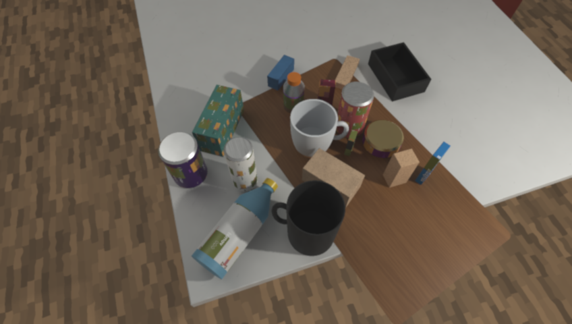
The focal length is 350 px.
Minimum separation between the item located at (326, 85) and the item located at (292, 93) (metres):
0.033 metres
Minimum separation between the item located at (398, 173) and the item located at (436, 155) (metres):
0.020 metres
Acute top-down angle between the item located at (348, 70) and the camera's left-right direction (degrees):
66°
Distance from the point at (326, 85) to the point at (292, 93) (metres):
0.080 metres
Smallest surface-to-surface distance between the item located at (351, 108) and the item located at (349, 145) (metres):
0.015 metres
